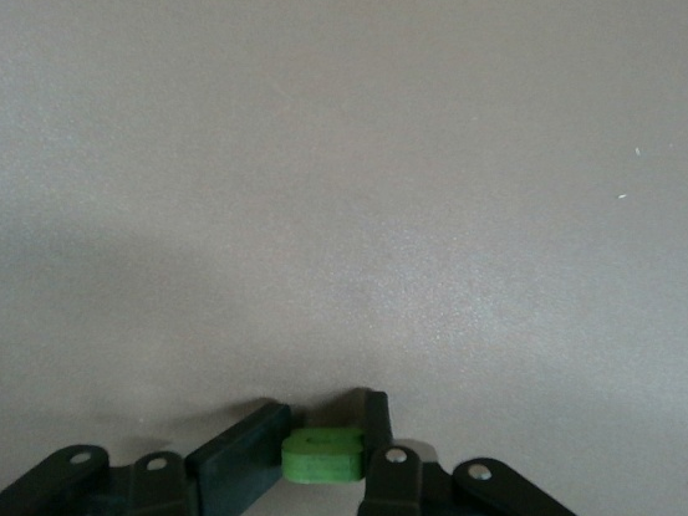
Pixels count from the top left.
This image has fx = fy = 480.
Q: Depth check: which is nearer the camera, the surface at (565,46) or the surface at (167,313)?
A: surface at (167,313)
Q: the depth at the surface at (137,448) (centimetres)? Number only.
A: 13.8
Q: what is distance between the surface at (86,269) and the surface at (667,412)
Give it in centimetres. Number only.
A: 21.1
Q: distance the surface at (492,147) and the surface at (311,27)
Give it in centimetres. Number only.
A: 7.3
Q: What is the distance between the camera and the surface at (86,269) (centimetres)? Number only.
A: 13.7
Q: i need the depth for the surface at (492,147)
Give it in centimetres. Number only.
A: 16.9
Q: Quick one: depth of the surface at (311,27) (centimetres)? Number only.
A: 15.5
